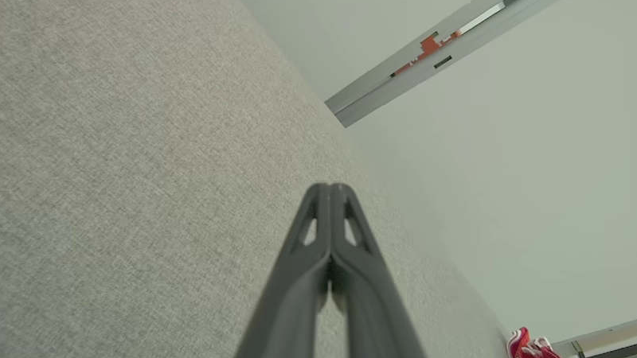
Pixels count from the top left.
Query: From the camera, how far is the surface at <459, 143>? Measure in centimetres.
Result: It's 83.1 cm away.
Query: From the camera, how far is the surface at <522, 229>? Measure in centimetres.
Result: It's 93.8 cm away.
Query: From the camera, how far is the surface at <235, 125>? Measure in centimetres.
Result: It's 29.2 cm away.
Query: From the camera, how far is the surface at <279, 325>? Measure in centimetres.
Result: It's 6.5 cm away.
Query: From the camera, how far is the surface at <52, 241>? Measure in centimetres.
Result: It's 16.2 cm away.
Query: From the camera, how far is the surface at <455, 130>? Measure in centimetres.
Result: It's 81.5 cm away.
